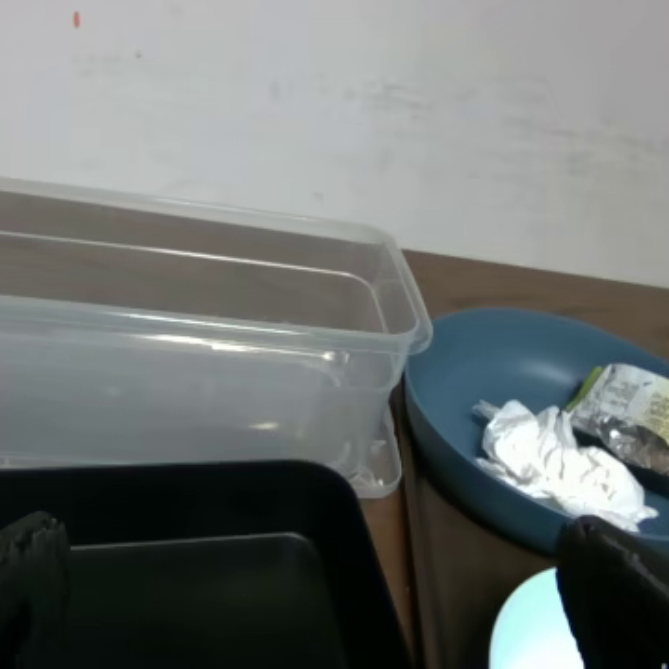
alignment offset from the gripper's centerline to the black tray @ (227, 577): Left: 1.5 inches and down: 5.6 inches
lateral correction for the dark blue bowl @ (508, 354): Right
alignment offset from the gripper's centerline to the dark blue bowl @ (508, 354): Right: 5.3 inches and down: 4.8 inches
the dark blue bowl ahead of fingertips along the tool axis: 11.7 inches
